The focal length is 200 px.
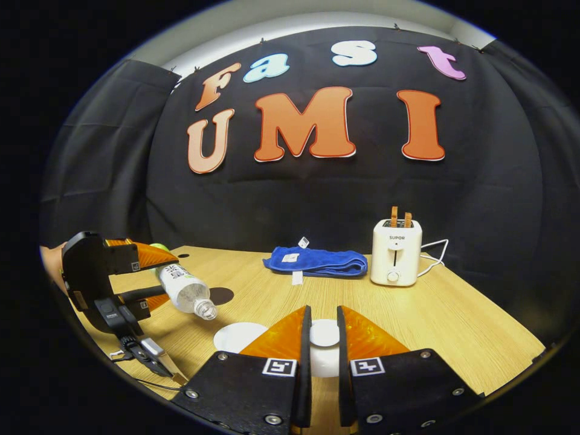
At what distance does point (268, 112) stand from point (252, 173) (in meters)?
0.270

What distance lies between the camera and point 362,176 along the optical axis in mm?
549

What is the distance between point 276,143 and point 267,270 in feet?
1.587

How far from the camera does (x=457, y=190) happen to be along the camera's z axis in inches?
16.59

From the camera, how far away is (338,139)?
551 mm

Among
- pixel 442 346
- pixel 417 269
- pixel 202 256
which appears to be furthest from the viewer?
pixel 202 256

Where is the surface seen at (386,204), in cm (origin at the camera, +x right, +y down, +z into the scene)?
(29.5, -4.8, 53.8)

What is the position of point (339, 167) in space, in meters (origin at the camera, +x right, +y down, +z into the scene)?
(0.152, -0.181, 0.570)

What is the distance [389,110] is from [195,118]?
0.859m

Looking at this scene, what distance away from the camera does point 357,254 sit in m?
0.546

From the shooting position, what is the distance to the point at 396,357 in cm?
5.7

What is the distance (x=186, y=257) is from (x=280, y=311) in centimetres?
56.8

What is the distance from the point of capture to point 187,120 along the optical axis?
0.774 meters

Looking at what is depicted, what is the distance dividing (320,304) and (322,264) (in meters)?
0.178

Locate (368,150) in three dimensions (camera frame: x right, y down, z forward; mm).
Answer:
(235, -239, 522)

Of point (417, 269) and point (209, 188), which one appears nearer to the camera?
point (417, 269)

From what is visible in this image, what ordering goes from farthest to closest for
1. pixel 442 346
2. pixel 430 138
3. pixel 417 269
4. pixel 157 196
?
pixel 157 196 → pixel 430 138 → pixel 417 269 → pixel 442 346

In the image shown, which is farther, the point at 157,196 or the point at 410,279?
the point at 157,196

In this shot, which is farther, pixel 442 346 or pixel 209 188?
pixel 209 188

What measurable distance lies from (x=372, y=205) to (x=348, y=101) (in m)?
0.408

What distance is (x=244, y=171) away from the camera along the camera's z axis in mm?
698

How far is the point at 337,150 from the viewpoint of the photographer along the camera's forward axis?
22.06 inches

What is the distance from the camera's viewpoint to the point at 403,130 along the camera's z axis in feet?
1.508
